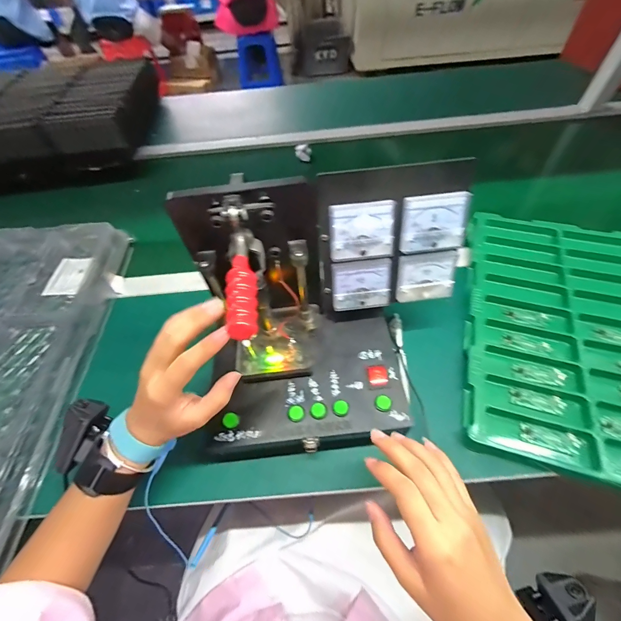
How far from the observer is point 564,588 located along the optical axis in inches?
9.14

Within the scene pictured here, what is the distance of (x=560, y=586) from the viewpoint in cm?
23.3

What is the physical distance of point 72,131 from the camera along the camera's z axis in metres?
0.69

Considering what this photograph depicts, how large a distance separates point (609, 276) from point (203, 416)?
0.59 m

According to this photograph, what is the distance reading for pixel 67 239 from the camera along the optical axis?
1.744 feet

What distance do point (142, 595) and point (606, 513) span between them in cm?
124.8

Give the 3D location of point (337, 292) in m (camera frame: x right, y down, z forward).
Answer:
(0.031, -0.020, 0.356)

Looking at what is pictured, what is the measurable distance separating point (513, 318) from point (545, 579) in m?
0.29

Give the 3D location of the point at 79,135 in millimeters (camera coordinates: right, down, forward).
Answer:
(-526, -400, 701)

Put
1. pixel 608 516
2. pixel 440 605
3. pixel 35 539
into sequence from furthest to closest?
pixel 608 516 → pixel 35 539 → pixel 440 605

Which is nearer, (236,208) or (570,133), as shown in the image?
(236,208)

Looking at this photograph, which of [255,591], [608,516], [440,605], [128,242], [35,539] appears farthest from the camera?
[608,516]

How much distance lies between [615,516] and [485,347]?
0.96m

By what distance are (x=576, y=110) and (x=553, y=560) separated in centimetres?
125.0

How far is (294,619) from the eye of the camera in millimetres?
386

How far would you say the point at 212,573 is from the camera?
441 millimetres

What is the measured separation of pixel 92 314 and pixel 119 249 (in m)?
0.13

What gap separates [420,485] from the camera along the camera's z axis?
23.0 cm

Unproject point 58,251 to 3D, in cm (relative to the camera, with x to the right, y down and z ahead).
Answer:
(-43.0, -10.1, 52.6)

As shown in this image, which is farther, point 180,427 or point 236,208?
point 180,427

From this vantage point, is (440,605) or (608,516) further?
(608,516)

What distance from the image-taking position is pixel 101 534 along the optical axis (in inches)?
11.25

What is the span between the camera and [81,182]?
27.30 inches
